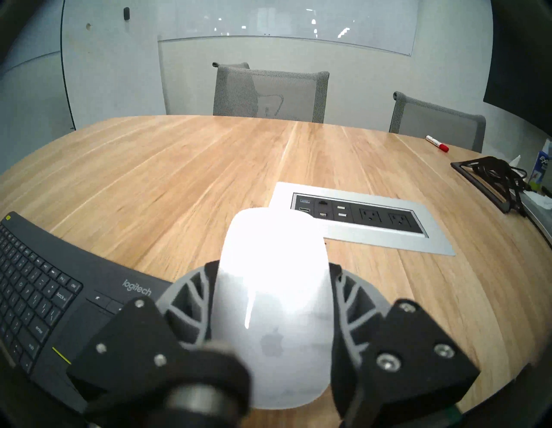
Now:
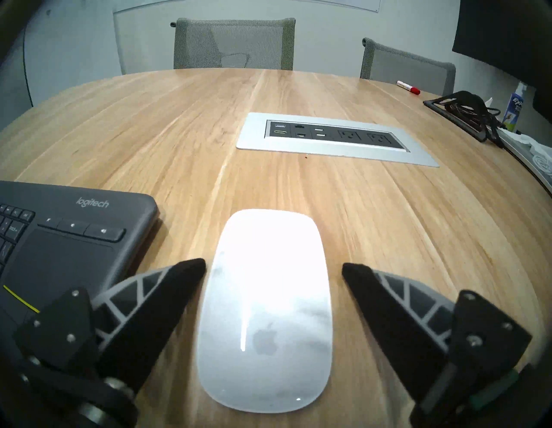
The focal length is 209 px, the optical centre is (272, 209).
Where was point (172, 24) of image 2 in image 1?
[214, 64]
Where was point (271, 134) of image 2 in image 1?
[296, 209]
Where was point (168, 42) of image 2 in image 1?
[209, 77]
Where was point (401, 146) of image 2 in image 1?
[420, 229]
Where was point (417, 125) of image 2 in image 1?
[441, 198]
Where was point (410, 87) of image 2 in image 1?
[439, 143]
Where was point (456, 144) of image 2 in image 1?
[478, 221]
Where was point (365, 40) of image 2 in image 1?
[396, 94]
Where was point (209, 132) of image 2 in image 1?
[240, 204]
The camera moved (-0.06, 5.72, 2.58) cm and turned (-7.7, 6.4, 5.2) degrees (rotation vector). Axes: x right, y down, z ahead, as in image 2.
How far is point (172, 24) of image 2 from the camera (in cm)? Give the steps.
Same point in image 1: (214, 64)
Lens distortion: too large to triangulate
Depth by eye ≈ 108.6 cm
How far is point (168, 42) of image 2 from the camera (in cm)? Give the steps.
Same point in image 1: (209, 77)
Lens distortion: too large to triangulate
Depth by eye ≈ 193.0 cm
